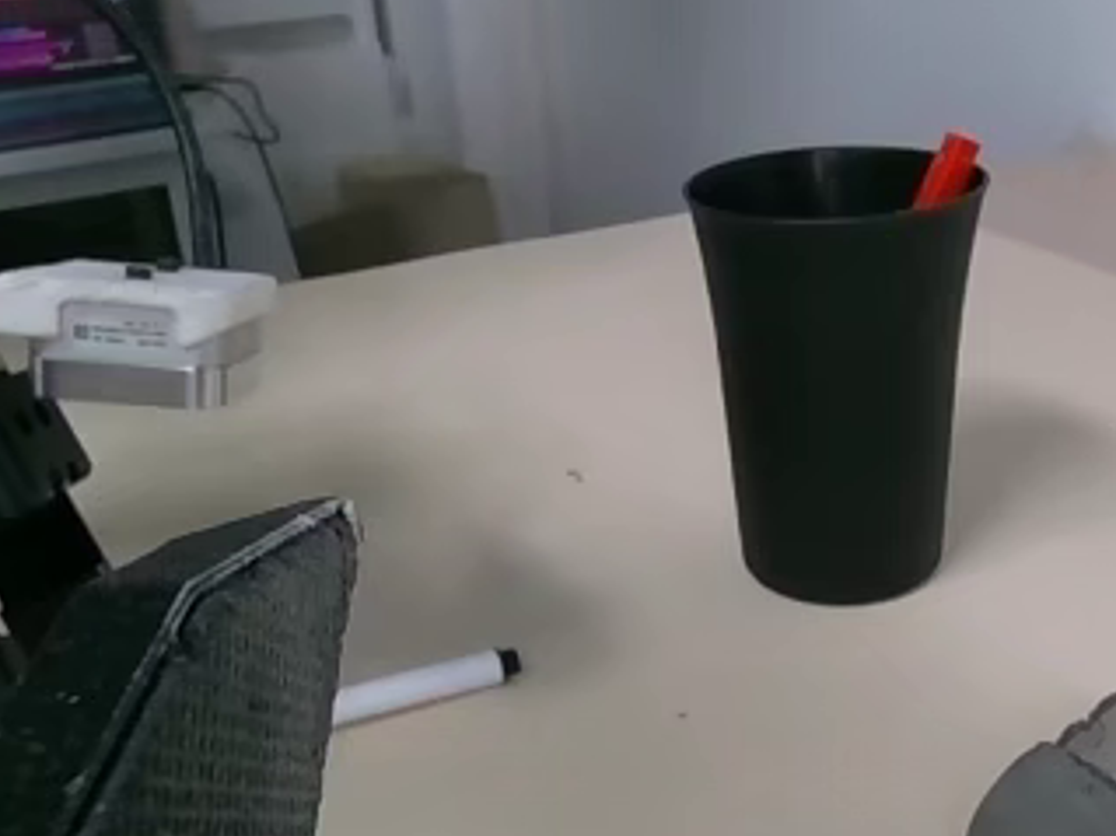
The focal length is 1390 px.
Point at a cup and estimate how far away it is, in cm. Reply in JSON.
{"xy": [830, 435], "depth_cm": 37.0}
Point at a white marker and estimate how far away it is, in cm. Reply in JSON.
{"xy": [386, 697], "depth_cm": 36.1}
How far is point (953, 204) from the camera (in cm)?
35.7
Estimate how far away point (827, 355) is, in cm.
35.7
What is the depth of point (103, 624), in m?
0.074
